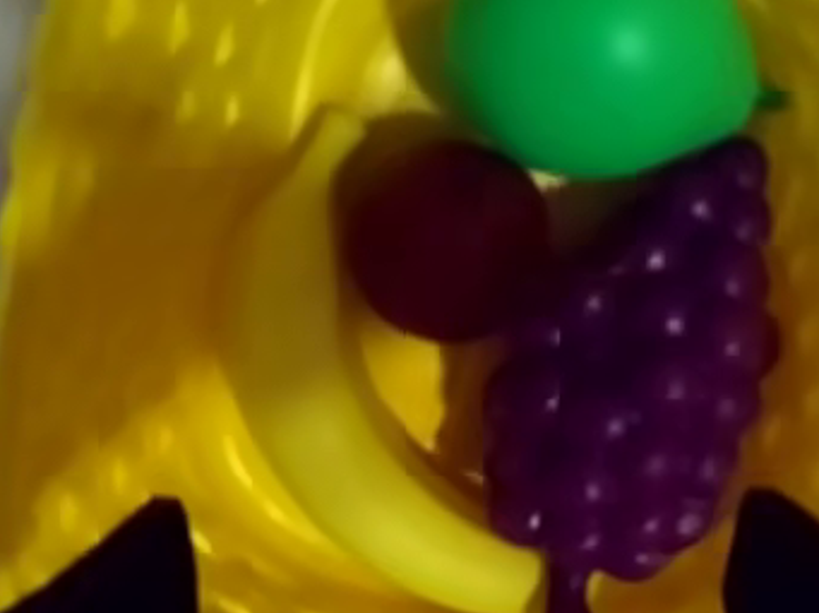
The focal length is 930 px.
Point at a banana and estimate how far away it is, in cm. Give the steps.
Location: (380, 503)
Endpoints: (272, 192), (435, 601)
Apparent size = √((435 - 272)² + (601 - 192)²) = 440 px
True size ≈ 11.6 cm
Distance = focal length × true size / apparent size = 930 × 11.6 / 440 = 24.5 cm
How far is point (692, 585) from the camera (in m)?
0.232
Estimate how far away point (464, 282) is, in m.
0.213
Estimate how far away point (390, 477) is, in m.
0.233
